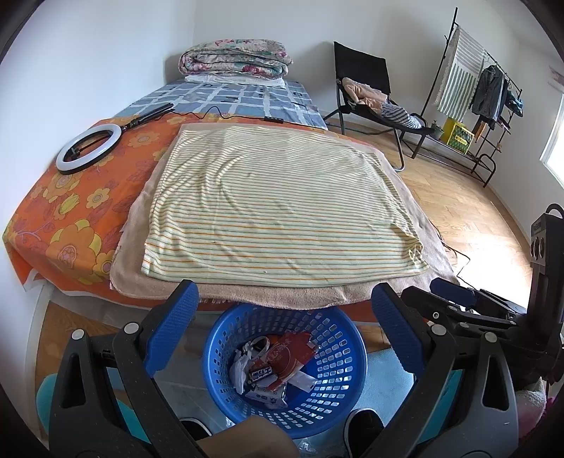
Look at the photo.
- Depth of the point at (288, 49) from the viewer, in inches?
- about 55.1 in
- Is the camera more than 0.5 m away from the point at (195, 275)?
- no
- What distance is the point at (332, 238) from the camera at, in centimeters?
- about 36.3 cm
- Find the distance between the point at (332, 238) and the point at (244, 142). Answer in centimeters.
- about 33.3 cm
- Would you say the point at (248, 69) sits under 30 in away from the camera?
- no
